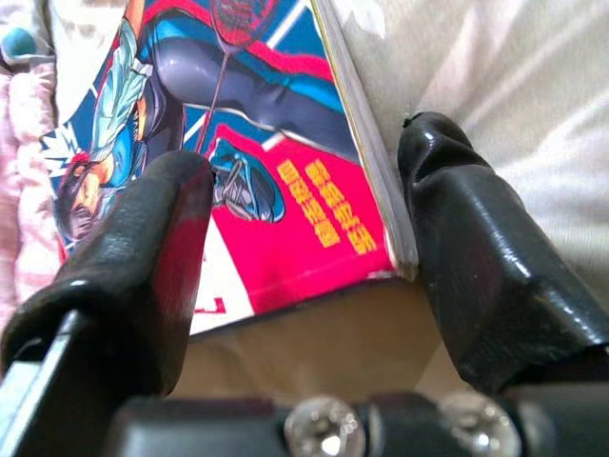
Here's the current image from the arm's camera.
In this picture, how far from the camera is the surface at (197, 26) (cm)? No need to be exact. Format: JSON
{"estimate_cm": 14}
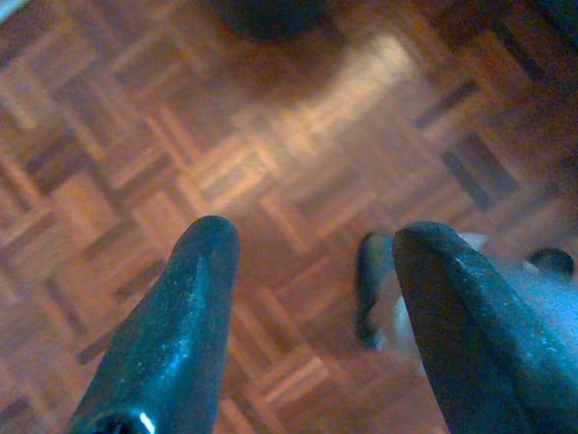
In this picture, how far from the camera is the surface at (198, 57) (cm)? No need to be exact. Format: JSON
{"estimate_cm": 69}
